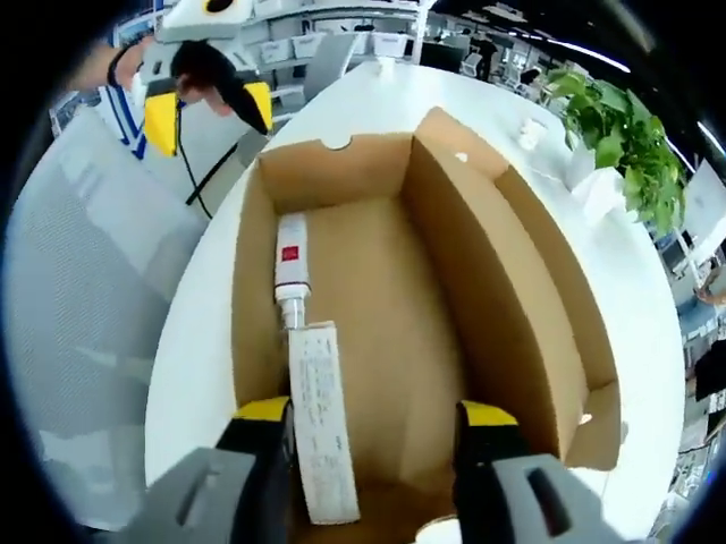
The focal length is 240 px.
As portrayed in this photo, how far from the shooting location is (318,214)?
247 millimetres

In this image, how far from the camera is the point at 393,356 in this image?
0.187m

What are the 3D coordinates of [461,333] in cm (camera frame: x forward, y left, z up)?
(19.4, -7.5, -3.6)

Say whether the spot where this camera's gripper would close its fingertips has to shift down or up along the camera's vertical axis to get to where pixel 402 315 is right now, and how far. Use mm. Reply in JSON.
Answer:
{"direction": "up", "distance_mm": 35}

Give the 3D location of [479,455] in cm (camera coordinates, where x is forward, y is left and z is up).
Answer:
(6.0, -3.5, -5.4)

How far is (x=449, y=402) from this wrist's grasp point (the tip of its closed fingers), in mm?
75

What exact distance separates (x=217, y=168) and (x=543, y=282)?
2.096m

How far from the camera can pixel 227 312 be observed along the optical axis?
0.196m

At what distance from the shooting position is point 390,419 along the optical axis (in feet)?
0.537

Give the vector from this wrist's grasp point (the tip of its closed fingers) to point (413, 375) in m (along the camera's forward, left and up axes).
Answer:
(0.053, -0.020, -0.012)

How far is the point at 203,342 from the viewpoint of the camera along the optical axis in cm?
18.0

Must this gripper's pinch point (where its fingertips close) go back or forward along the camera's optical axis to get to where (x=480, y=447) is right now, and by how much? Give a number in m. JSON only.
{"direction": "back", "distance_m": 0.063}

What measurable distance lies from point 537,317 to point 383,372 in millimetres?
119

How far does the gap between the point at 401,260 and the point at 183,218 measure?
0.913 ft

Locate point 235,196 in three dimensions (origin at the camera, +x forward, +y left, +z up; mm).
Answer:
(266, 187, 129)

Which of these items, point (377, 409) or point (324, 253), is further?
point (324, 253)

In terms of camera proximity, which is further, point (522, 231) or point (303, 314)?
point (522, 231)

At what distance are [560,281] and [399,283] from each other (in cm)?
18.3

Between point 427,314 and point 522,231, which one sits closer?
point 427,314

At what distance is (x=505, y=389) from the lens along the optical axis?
5.40 inches

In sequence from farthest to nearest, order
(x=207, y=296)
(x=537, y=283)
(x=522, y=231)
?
(x=522, y=231) → (x=207, y=296) → (x=537, y=283)

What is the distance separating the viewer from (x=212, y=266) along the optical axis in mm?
216

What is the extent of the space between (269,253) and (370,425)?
161 millimetres

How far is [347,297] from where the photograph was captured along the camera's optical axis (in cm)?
20.6

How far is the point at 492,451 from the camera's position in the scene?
0.198ft

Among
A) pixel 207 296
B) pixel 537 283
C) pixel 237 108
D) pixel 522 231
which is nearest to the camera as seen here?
pixel 237 108

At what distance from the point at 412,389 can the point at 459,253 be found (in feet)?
0.371
